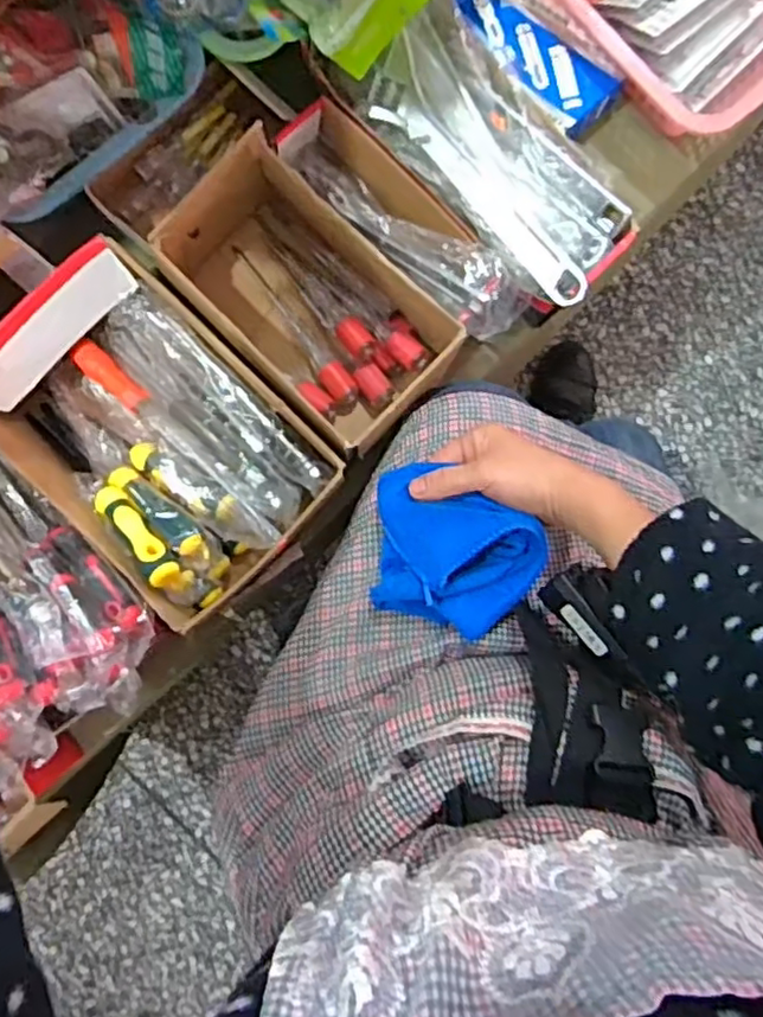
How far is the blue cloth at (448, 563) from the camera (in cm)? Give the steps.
Edge pixels: (379, 552), (549, 551)
Physical size ≈ 11.9 cm
Size in pixels = √((549 − 379)² + (552 − 551)²) = 170 px
Focal length ≈ 740 px
Distance from the camera = focal length × physical size ÷ size in pixels = 740 × 11.9 ÷ 170 = 51.8 cm
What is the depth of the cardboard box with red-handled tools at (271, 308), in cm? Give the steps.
Edge pixels: (197, 184), (414, 401)
Physical size ≈ 25.7 cm
Size in pixels = √((414 − 197)² + (401 − 184)²) = 307 px
Distance from the camera = focal length × physical size ÷ size in pixels = 740 × 25.7 ÷ 307 = 61.9 cm
